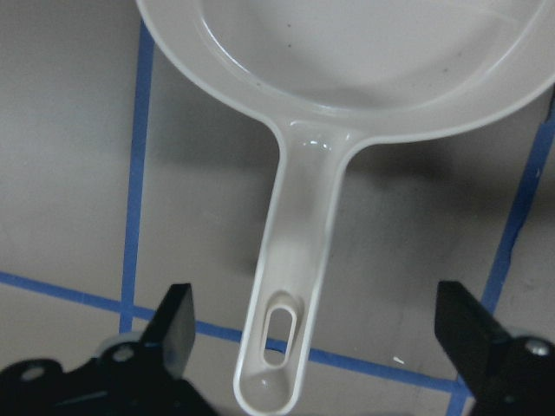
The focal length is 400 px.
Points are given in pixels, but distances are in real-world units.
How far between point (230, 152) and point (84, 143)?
0.10 meters

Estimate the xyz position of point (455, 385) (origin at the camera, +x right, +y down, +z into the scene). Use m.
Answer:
(0.109, 0.111, 0.249)

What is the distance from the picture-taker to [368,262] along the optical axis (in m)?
0.25

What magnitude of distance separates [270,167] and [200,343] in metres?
0.13

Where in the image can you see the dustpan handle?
(296, 286)

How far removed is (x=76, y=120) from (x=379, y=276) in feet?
0.72

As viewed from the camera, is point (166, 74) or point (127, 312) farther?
point (127, 312)

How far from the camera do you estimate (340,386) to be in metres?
0.26

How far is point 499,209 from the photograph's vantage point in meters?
0.23

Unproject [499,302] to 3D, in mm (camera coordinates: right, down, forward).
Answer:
(130, 57, 238)

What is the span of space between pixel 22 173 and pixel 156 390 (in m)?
0.24

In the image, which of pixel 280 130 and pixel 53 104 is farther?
pixel 53 104

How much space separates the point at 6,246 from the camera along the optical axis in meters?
0.28

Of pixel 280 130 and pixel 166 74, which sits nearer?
pixel 280 130

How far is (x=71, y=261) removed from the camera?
27.7 centimetres

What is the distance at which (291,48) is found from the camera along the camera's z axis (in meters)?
0.22

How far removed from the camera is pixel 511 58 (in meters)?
0.21

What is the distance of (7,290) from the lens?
11.29 inches
